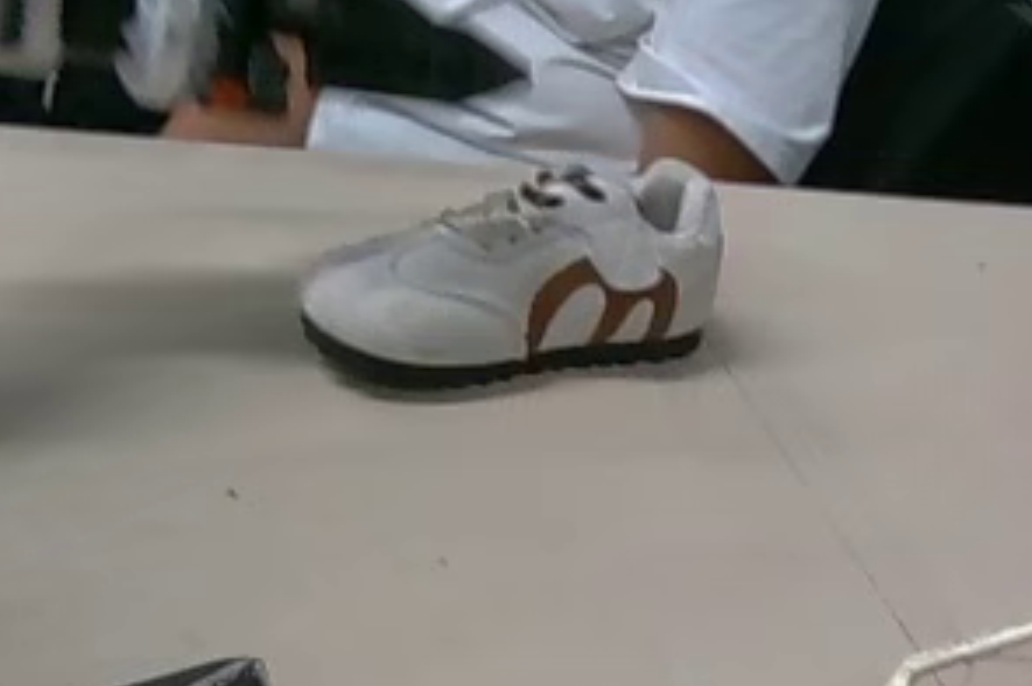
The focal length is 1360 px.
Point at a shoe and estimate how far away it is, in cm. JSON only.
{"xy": [571, 271], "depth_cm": 46.1}
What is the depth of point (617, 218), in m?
0.472
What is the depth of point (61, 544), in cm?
36.4
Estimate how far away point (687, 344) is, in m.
0.504
